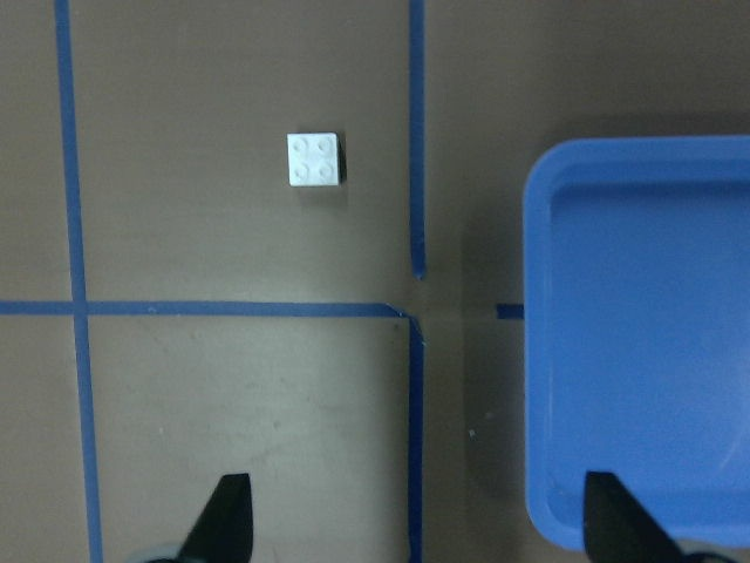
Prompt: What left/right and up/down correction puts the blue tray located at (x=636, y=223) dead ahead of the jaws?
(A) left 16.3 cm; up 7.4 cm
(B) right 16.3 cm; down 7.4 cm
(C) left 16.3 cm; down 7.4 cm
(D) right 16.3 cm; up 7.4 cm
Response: D

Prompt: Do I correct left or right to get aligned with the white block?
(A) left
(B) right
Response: A

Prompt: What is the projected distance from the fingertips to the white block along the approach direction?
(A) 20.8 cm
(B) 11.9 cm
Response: A

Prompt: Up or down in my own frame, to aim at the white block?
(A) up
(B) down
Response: A

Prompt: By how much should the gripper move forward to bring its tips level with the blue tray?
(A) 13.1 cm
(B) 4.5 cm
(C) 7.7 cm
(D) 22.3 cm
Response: D

